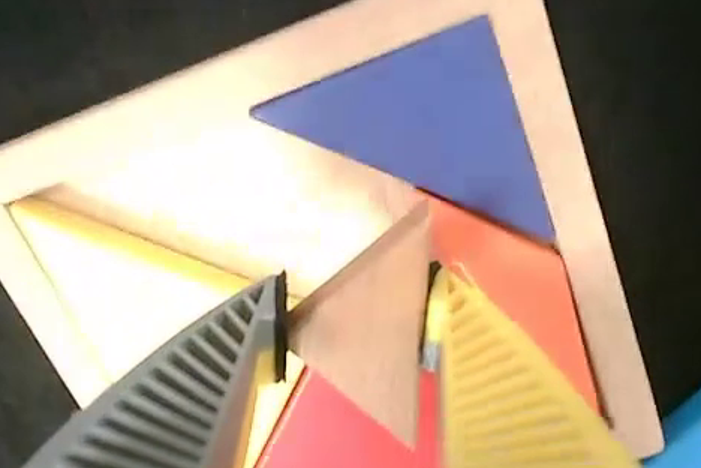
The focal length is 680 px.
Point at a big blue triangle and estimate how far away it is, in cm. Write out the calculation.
Pixel: (426, 111)
Opposite edges: (401, 177), (468, 21)
Size in pixels = sqrt((468 - 401)**2 + (177 - 21)**2) = 170 px
Actual size ~ 3.2 cm
Distance = focal length * actual size / size in pixels = 680 * 3.2 / 170 = 12.8 cm
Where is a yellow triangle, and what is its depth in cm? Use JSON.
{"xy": [129, 291], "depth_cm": 14.9}
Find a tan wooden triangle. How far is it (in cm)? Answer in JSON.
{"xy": [355, 329], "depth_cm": 11.8}
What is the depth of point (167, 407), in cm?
9.3
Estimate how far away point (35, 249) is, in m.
0.15
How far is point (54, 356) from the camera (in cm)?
15.5
